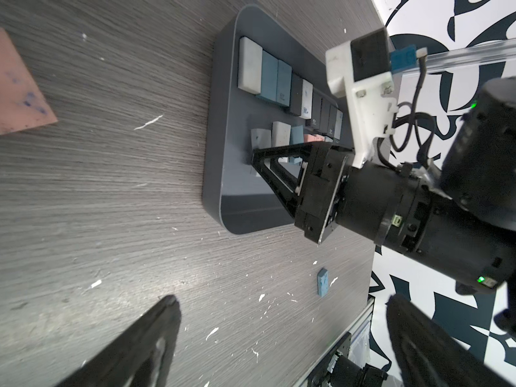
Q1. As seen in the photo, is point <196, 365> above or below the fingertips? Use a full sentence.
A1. In the photo, point <196, 365> is below the fingertips.

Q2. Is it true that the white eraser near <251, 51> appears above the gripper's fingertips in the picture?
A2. Yes.

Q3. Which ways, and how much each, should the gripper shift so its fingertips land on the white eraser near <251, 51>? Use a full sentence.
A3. Head 0.028 metres to the left, 0.103 metres up and 0.188 metres forward.

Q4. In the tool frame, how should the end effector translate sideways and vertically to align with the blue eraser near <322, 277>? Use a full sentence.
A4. It's 0.083 metres to the right and 0.246 metres down in the gripper's frame.

